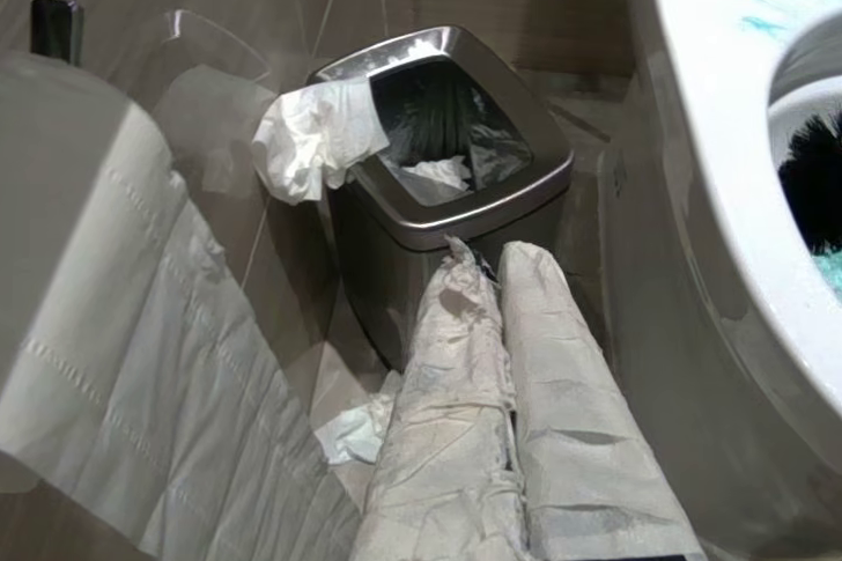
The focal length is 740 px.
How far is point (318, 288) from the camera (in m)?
0.819
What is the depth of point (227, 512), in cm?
29.7
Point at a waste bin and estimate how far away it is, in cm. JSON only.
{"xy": [398, 219], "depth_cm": 58.8}
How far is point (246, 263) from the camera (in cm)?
58.9
